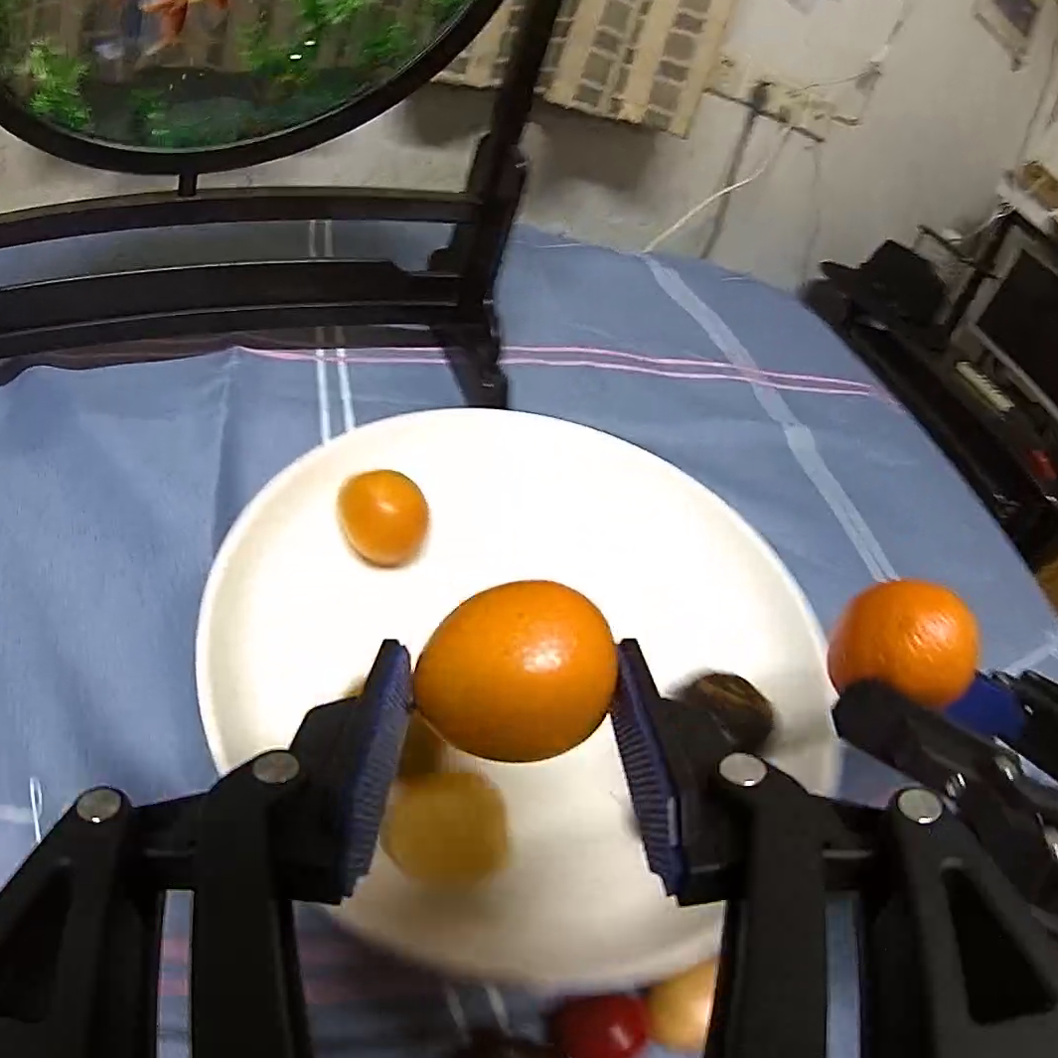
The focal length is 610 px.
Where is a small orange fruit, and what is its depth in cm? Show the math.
Pixel: (383, 519)
Edge pixels: (383, 470), (383, 567)
Apparent size = 567 - 470 = 97 px
Actual size ~ 3.9 cm
Depth = focal length * actual size / apparent size = 610 * 3.9 / 97 = 24.5 cm
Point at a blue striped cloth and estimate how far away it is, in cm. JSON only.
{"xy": [11, 613], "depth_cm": 18.2}
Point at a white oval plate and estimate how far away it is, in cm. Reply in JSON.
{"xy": [607, 484], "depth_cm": 30.3}
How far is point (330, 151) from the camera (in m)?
0.818
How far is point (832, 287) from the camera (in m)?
1.181
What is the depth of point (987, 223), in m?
1.122
